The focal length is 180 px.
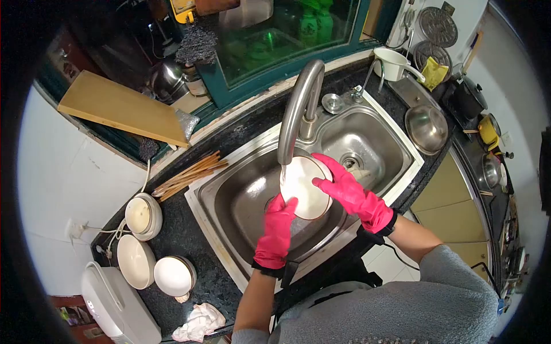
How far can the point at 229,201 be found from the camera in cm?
63.2

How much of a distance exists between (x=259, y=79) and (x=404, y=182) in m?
0.579

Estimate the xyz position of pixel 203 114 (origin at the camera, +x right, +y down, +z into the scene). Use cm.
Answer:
(-25.7, -17.0, 47.3)

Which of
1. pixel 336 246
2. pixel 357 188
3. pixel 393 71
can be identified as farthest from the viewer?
pixel 393 71

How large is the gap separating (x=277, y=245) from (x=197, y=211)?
0.275 m

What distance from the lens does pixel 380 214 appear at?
0.987 feet

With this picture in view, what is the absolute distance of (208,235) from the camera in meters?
0.450

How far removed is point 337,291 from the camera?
1.336 feet

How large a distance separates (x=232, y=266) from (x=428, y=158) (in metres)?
0.787

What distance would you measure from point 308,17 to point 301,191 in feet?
1.849

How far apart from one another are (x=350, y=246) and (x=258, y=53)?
702 millimetres

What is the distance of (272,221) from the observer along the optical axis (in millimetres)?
392

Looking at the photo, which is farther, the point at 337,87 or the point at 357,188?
the point at 337,87

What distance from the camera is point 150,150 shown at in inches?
16.19

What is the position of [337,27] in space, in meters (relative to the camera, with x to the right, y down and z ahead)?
(0.241, -0.693, 0.619)

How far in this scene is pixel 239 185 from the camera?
26.00 inches

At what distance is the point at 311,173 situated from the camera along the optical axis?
1.571 feet

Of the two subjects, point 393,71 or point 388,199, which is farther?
point 393,71

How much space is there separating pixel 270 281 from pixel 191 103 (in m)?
0.571

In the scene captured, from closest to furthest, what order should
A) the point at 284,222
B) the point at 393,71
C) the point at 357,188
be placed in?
the point at 357,188 → the point at 284,222 → the point at 393,71

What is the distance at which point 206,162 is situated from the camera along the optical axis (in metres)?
0.509

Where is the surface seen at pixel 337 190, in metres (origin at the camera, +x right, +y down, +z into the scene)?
(0.096, 0.038, 0.328)

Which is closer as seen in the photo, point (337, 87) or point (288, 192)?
point (288, 192)
